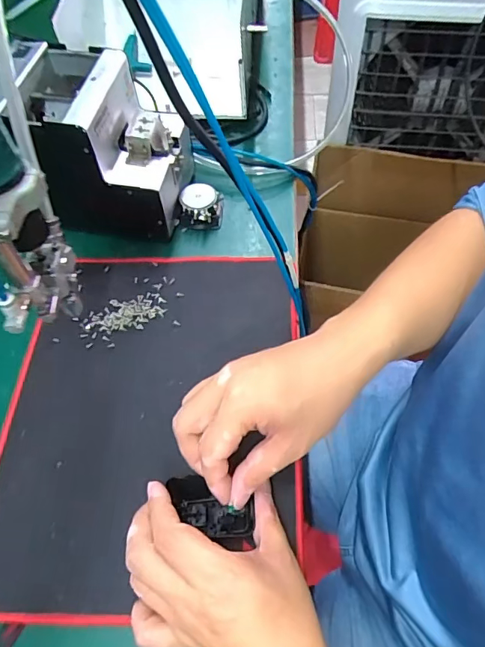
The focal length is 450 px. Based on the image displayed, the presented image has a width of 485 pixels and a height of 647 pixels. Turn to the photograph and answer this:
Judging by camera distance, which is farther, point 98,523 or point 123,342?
point 123,342

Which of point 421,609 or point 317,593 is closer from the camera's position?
point 421,609

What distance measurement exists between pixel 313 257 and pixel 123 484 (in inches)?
29.96

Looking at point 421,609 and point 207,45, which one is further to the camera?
point 207,45

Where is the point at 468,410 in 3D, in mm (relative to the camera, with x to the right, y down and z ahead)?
(156, 60, 309)

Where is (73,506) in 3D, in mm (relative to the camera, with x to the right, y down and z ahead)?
(-139, 152, 378)

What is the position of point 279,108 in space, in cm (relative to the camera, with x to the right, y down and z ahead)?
(5.3, -30.2, 64.3)

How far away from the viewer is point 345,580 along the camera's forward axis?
0.502 metres

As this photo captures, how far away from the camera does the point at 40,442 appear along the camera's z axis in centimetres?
40.4

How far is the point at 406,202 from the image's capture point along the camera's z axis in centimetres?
91.9

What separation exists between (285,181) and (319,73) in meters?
1.616

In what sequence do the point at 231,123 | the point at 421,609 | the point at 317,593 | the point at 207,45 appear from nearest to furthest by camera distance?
the point at 421,609 < the point at 317,593 < the point at 231,123 < the point at 207,45

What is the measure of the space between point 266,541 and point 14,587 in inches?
7.71

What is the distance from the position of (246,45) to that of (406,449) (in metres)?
0.513

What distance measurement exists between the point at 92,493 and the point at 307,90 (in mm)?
1854

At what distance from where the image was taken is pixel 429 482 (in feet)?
1.163

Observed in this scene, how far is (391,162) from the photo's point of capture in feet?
2.768

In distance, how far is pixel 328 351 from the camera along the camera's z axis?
1.063 ft

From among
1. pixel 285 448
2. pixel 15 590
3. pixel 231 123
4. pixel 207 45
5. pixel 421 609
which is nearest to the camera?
pixel 285 448

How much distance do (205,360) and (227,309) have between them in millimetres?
62

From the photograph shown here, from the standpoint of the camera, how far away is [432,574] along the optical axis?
0.357m

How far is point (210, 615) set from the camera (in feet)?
0.922

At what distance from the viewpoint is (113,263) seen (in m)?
0.502
